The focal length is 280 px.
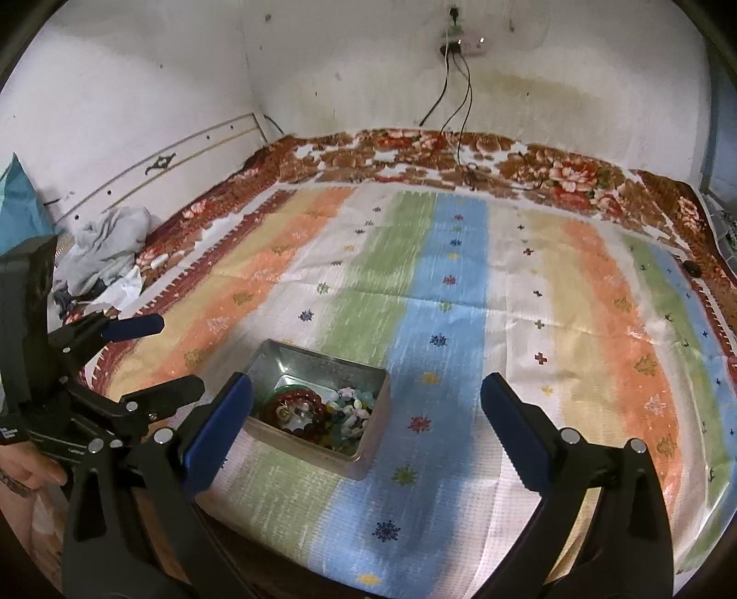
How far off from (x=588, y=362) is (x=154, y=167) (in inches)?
50.86

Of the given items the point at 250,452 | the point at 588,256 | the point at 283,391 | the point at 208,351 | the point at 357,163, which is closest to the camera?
the point at 250,452

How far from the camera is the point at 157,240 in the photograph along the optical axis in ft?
2.164

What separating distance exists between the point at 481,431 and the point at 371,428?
121 millimetres

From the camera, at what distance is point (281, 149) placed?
1039mm

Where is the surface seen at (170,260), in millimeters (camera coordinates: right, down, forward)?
(-482, -92, 562)

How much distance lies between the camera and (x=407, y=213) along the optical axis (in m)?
0.612

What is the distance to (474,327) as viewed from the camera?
0.359m

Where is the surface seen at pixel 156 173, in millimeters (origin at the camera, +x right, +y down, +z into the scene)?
(-773, -457, 740)

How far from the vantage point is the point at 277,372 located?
314 millimetres

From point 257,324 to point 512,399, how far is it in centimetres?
37.8

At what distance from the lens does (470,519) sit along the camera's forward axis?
7.11 inches

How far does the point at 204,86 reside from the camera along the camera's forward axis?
81.2 cm

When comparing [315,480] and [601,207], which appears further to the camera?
[601,207]

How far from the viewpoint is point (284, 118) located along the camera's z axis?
3.720ft

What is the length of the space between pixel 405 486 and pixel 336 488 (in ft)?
0.212

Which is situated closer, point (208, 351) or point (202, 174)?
point (208, 351)
